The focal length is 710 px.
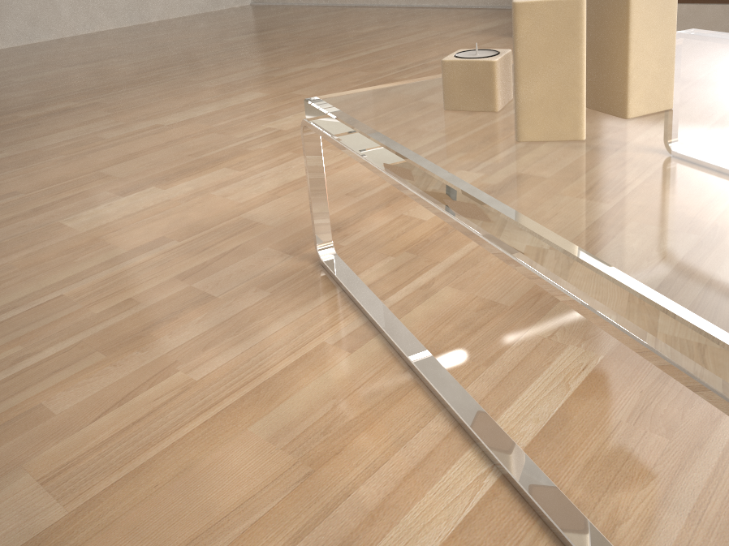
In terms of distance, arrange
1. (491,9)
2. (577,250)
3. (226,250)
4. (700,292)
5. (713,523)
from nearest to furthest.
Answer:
1. (700,292)
2. (577,250)
3. (713,523)
4. (226,250)
5. (491,9)

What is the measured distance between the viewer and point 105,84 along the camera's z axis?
2.43 metres

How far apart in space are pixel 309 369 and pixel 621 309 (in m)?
0.45

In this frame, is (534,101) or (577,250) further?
(534,101)

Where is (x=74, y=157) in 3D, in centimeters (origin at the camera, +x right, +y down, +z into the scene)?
(-68, -27, 165)

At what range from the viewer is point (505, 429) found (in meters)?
0.71

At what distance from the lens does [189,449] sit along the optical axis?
728mm

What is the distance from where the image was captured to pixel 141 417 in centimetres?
78

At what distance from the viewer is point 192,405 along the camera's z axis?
79 centimetres

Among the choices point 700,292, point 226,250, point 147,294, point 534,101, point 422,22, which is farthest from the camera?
point 422,22

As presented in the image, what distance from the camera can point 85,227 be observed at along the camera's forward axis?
4.13 feet

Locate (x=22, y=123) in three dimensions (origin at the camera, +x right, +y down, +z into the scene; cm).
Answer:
(-98, -42, 201)

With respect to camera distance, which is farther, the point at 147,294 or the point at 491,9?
the point at 491,9

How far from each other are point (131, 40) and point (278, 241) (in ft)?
9.07

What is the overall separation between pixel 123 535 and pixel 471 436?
31 cm

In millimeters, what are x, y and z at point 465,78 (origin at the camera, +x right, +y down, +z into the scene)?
(114, -218, 777)

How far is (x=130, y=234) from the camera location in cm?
121

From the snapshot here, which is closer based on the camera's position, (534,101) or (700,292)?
(700,292)

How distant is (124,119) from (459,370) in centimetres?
148

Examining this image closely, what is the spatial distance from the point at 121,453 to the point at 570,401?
440 mm

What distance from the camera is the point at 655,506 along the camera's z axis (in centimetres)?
61

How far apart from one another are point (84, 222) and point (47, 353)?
434 millimetres

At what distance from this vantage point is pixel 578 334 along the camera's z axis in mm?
830
